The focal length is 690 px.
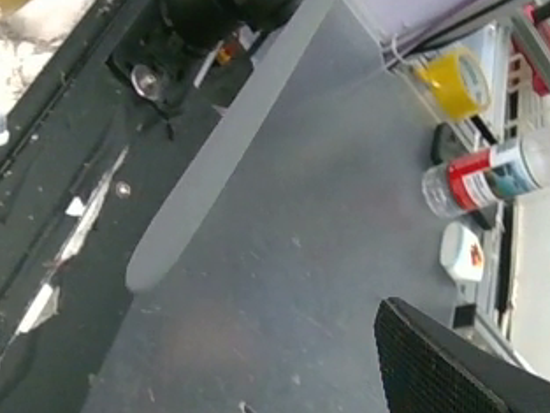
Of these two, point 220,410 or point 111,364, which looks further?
point 220,410

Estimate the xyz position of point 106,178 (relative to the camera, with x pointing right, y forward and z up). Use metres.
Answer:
(-0.122, 0.490, 0.020)

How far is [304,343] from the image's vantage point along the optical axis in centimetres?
60.3

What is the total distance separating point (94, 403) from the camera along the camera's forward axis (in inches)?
16.86

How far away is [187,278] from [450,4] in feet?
1.68

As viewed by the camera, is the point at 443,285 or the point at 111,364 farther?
the point at 443,285

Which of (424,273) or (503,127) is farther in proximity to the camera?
(503,127)

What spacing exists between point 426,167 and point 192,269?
44.0 cm

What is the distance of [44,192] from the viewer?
450 mm

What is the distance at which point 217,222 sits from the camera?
564mm

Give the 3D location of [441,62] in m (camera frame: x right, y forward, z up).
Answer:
(0.221, 0.943, 0.192)

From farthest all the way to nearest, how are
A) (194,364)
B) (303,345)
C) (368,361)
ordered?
1. (368,361)
2. (303,345)
3. (194,364)

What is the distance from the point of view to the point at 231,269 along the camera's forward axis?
55.9 cm

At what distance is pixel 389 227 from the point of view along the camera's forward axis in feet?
2.52

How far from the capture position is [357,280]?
69.3 centimetres

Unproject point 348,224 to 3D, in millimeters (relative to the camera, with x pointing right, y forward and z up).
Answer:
(74, 710, -18)

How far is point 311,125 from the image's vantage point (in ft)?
2.33

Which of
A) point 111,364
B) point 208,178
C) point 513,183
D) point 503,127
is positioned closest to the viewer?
point 208,178

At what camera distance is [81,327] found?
0.44 metres

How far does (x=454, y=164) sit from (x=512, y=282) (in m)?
2.05

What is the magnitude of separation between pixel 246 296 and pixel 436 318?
0.999ft

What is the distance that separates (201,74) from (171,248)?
1.283 ft

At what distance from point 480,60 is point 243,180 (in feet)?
2.13
